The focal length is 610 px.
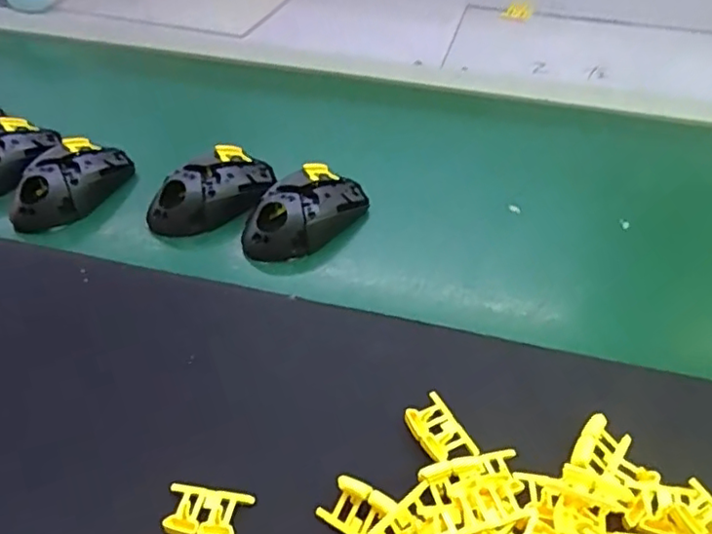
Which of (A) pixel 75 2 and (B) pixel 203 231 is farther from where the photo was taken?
(A) pixel 75 2

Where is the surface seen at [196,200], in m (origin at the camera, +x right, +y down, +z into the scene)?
(-0.133, -0.056, 0.509)

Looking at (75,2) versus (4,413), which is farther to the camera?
(75,2)

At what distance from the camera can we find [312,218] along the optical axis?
1.613ft

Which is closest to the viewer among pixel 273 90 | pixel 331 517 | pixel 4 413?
pixel 331 517

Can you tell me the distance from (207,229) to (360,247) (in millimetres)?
184

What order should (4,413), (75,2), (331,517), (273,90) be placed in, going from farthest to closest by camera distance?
(75,2) → (273,90) → (4,413) → (331,517)

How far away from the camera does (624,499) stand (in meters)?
0.312

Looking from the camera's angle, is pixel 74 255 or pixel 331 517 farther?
pixel 74 255

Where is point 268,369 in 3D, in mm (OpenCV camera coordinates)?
(-59, 70, 415)

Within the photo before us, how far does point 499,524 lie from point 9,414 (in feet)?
1.029

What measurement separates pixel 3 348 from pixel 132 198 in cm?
17.9

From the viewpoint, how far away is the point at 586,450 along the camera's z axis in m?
0.331

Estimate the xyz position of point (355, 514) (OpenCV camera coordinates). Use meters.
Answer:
(0.000, 0.128, 0.316)

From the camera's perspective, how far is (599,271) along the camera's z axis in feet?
2.268

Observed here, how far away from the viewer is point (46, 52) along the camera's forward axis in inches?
29.73

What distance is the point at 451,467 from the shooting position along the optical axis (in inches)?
12.94

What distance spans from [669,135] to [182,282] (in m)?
0.512

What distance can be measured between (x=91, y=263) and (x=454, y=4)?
841 millimetres

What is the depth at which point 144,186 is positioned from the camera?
0.582 metres

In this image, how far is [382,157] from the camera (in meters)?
0.652

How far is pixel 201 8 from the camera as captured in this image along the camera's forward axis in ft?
2.637

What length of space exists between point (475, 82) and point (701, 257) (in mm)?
334
